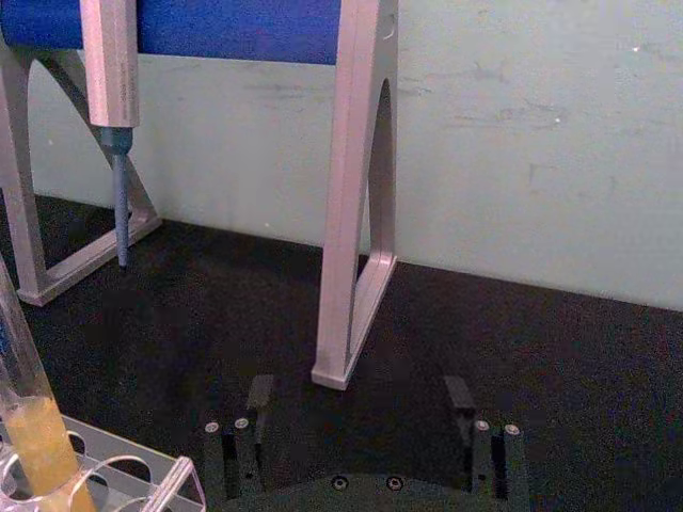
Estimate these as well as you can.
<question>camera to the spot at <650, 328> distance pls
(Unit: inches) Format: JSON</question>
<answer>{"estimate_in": 13.7}</answer>
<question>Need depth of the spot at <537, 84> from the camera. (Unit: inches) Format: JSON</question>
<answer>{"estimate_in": 12.6}</answer>
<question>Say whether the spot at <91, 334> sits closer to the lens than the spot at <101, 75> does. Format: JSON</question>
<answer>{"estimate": false}</answer>
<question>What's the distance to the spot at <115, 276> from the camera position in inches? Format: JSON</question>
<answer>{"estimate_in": 16.1}</answer>
